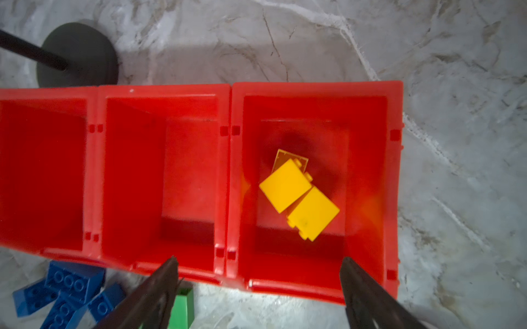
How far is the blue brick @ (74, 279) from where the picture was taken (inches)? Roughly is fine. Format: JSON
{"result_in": 9}
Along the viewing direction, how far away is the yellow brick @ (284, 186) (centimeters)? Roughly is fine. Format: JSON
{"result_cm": 17}
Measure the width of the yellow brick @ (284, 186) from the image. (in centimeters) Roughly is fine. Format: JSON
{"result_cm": 4}
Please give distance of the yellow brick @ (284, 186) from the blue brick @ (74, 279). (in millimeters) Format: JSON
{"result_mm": 294}
